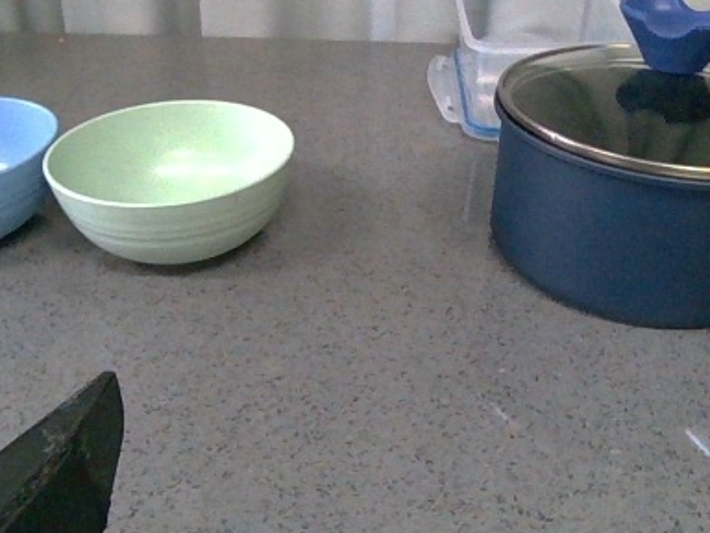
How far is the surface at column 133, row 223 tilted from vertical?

approx. 14°

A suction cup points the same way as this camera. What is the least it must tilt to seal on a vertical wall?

approx. 34°

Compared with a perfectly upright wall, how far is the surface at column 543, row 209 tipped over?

approx. 3°

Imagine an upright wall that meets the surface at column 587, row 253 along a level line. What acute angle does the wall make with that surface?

approx. 3°

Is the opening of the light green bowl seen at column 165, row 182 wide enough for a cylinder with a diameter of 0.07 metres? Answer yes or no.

yes

